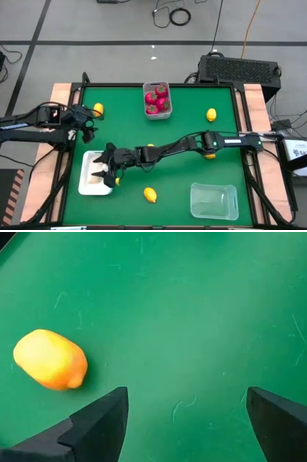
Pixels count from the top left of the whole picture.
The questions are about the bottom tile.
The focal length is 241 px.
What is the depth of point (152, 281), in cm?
28.0
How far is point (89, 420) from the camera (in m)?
0.073
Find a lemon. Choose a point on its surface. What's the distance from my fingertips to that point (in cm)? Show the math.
Where the fingertips would meet: at (188, 402), depth ≈ 11.0 cm
Lemon: at (50, 359), depth ≈ 21.5 cm
Ahead = object depth − fingertip depth = 21.5 − 11.0 = 10.5 cm
Right of the fingertips ≈ -11.4 cm
Down from the fingertips ≈ -2.0 cm
Distance = √(ahead² + right² + down²) = √(10.5² + (-11.4)² + (-2.0)²) = 15.6 cm
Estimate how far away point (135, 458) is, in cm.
23.9
